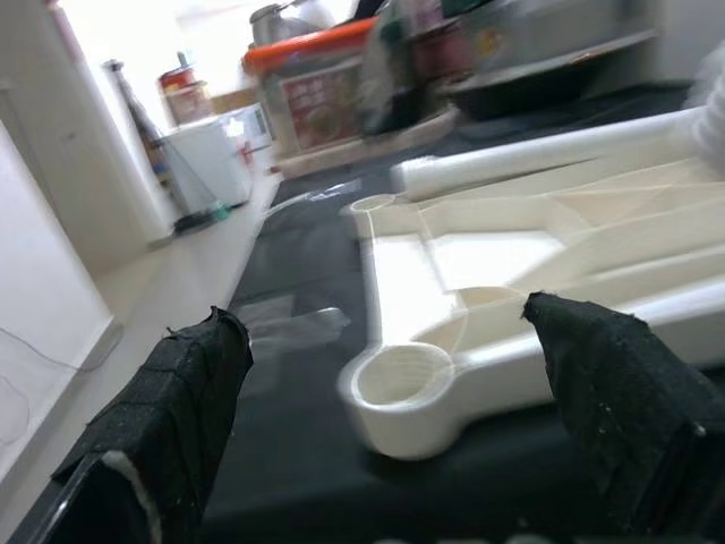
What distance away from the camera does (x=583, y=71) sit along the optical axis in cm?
91.0

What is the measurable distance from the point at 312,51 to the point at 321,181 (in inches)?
19.59

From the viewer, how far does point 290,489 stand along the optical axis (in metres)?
0.258

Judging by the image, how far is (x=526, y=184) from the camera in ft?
1.672

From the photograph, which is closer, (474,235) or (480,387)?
(480,387)

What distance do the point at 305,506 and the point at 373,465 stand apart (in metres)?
0.042

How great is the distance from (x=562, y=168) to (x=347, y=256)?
0.860 ft

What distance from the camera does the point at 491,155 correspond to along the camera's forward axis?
0.522m

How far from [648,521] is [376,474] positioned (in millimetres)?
204

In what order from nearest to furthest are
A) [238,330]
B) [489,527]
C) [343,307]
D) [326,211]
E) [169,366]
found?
[169,366] < [238,330] < [489,527] < [343,307] < [326,211]

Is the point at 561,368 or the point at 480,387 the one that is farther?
the point at 480,387

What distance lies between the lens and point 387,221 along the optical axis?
1.762 ft

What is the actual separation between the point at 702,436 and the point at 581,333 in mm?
28

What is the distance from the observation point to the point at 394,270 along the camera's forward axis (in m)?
0.426

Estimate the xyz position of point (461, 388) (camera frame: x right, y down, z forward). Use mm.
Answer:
(55, 63, 248)

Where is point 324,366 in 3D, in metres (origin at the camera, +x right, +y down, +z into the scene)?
(-0.028, 0.073, 0.355)

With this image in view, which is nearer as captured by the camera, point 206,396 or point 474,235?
point 206,396

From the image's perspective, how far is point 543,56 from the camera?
912mm

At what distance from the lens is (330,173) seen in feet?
3.119

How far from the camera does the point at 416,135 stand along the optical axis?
128.7cm

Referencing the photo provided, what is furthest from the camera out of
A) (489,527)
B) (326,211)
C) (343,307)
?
(326,211)

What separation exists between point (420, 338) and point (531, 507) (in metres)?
0.106

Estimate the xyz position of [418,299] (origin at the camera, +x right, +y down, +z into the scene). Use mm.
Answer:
(46, 21, 363)
